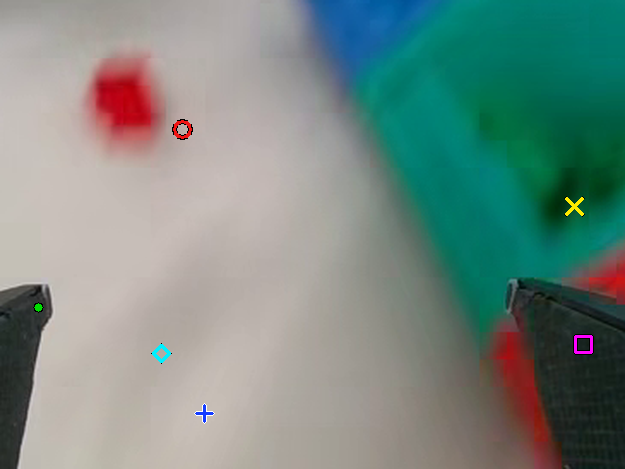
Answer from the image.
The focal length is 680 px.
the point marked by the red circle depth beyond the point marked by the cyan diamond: 8 cm
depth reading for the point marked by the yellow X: 25 cm
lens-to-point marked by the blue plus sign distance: 19 cm
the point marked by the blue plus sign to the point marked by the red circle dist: 13 cm
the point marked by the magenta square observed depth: 9 cm
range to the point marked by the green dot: 9 cm
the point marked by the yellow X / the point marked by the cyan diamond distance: 16 cm
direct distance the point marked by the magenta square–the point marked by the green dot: 7 cm
